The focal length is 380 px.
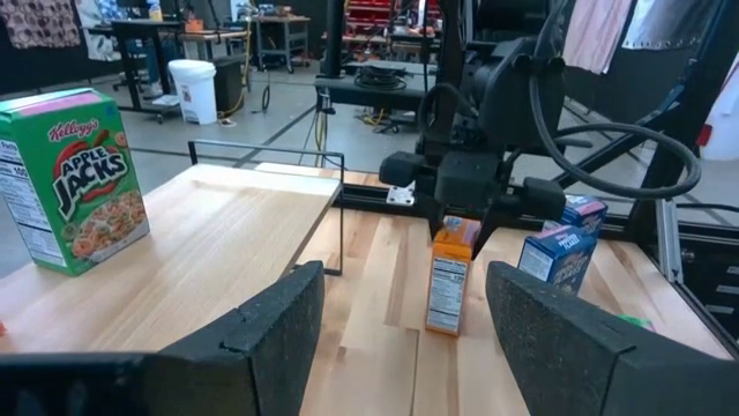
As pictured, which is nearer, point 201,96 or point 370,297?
point 370,297

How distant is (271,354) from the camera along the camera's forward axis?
6.7 cm

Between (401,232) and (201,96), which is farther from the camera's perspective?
(201,96)

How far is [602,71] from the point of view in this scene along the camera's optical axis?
455.9cm

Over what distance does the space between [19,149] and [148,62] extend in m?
4.603

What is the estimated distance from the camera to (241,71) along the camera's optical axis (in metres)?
4.611

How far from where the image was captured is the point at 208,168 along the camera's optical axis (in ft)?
1.571

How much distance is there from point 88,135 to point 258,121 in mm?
3983

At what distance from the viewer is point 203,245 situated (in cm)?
32.6

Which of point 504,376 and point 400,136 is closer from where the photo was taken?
point 504,376

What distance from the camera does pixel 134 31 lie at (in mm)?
3562

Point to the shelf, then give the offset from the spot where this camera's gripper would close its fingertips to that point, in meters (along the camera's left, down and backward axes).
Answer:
[249, 208], offset (0.138, -0.022, -0.280)

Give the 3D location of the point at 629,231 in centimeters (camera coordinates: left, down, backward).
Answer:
(-44.7, 3.5, -64.4)

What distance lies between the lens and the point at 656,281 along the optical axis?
1.817 feet

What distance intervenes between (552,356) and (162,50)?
185.92 inches

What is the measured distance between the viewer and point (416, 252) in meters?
0.593

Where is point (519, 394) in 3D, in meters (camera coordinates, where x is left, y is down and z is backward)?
(-0.148, 0.185, -0.376)

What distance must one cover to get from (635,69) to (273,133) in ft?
12.321
